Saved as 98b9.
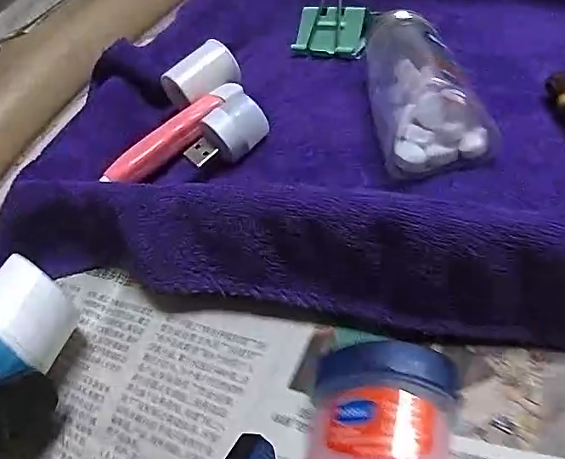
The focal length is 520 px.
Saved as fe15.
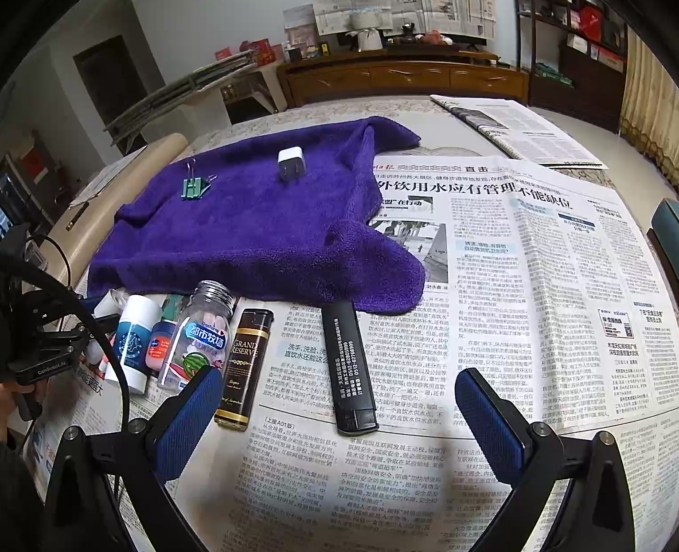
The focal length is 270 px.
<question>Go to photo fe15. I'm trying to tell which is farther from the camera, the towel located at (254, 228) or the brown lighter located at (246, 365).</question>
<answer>the towel</answer>
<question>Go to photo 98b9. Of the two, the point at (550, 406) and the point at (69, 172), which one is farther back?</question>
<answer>the point at (69, 172)</answer>
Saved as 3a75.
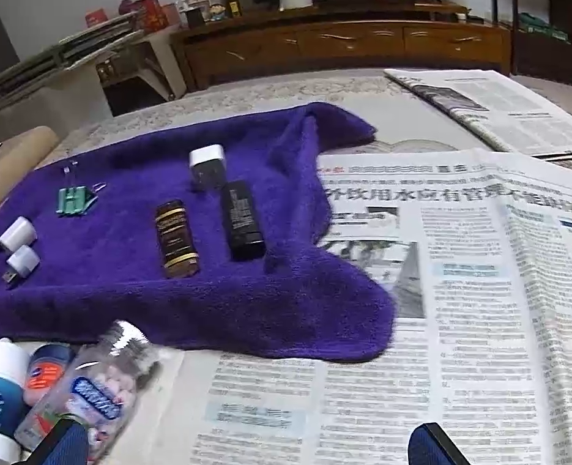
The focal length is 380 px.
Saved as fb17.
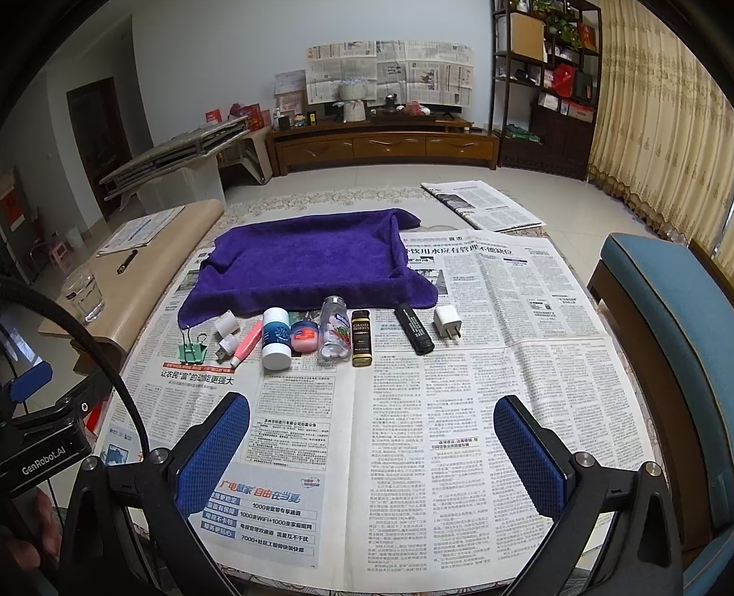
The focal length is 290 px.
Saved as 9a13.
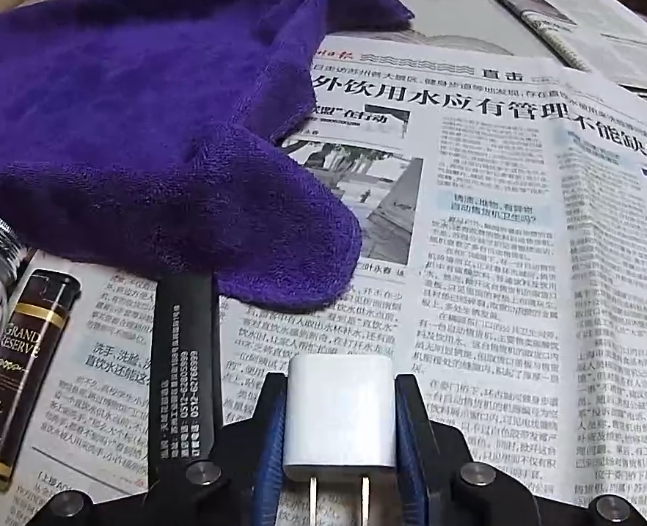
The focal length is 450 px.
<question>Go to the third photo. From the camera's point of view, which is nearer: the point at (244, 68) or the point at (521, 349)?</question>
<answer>the point at (521, 349)</answer>
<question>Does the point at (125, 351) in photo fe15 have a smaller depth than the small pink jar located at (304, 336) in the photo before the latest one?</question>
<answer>yep</answer>
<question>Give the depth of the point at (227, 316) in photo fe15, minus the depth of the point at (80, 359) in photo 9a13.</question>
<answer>1.6 in</answer>
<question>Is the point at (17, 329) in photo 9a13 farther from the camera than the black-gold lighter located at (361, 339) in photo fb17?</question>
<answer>nope</answer>
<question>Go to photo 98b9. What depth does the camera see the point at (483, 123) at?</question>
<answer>about 6.7 in</answer>
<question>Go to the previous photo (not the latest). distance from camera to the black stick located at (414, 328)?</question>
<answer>about 13.8 in</answer>
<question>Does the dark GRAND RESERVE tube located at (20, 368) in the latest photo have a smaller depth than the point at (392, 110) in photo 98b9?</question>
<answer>yep</answer>
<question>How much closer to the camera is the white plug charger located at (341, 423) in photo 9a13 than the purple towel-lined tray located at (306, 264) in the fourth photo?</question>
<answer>14.7 in</answer>
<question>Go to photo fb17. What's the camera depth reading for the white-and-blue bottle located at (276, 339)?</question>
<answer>about 12.6 in</answer>
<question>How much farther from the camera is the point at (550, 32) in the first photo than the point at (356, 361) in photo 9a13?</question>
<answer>4.5 in</answer>
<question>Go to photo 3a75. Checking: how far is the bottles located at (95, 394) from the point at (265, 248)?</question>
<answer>about 5.1 in</answer>
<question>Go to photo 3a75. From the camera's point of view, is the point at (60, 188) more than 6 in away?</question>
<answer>yep</answer>
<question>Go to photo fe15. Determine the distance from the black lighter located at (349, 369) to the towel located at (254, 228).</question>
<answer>about 6.4 in</answer>
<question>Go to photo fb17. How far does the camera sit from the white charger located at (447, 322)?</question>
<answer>about 13.2 in</answer>
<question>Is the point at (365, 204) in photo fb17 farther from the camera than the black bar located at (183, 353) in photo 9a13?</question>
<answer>yep</answer>
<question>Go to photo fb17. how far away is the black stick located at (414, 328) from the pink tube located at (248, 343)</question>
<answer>about 8.4 in</answer>
